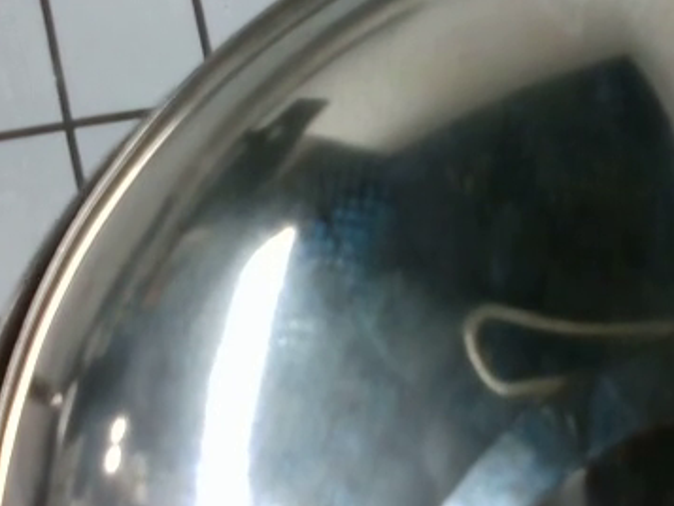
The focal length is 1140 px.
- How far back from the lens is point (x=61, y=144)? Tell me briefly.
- Roughly 336 millimetres.
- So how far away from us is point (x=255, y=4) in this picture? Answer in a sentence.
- I'd say 347 millimetres.
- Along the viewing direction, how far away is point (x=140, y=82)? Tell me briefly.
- 341 millimetres.
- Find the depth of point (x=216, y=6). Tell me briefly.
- Estimated at 346 millimetres.
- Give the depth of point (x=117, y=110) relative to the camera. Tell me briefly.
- Depth: 339 millimetres.
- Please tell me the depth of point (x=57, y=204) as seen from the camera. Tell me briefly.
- 334 millimetres.
